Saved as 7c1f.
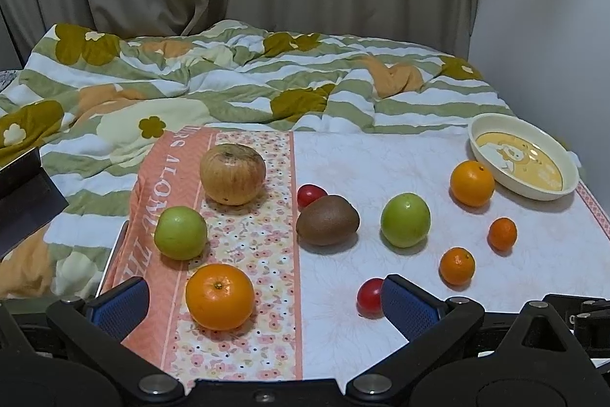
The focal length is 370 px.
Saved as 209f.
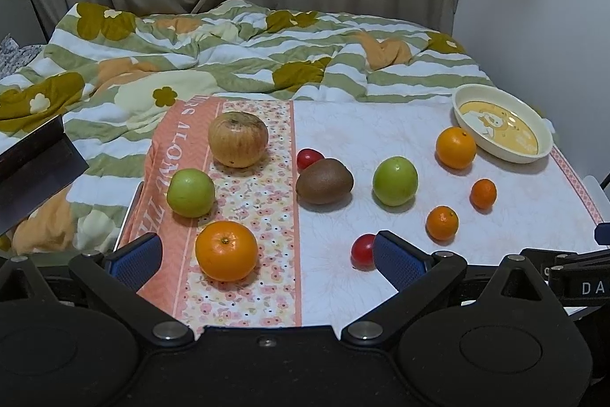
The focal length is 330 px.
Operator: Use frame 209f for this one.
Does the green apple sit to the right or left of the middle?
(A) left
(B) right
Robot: (A)
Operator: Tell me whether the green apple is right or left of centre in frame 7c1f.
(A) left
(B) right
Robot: (A)
